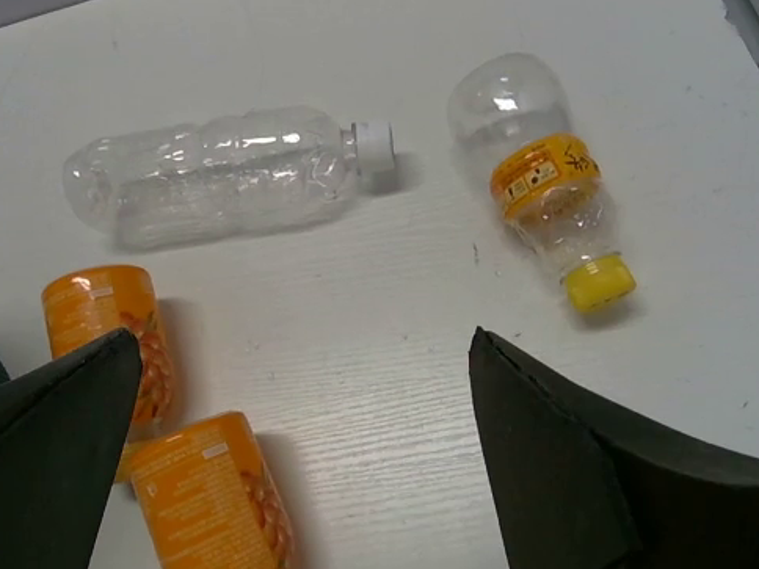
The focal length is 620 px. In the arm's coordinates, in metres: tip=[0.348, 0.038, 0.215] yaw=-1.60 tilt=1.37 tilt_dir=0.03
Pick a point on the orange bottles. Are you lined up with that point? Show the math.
Orange bottles: pixel (210, 521)
Spot straight below the gripper: (419, 478)
Offset right in the image ≈ -0.085 m
Offset up in the image ≈ -0.026 m
Image right, in the arm's axes = (cos(yaw), sin(yaw)) = (cos(-1.60), sin(-1.60)) = (-0.029, -1.000)
Image up, in the arm's axes = (-sin(yaw), cos(yaw)) = (1.000, -0.029)
Move = offset right * image right + offset up * image up = -0.085 * (-0.029, -1.000) + (-0.026) * (1.000, -0.029) = (-0.024, 0.086) m
New position = tip + move = (0.348, 0.038) + (-0.024, 0.086) = (0.324, 0.124) m
Distance to move = sqrt((-0.024)^2 + 0.086^2) = 0.089 m
Lined up (within 0.02 m)? 0.089 >= 0.02, so no
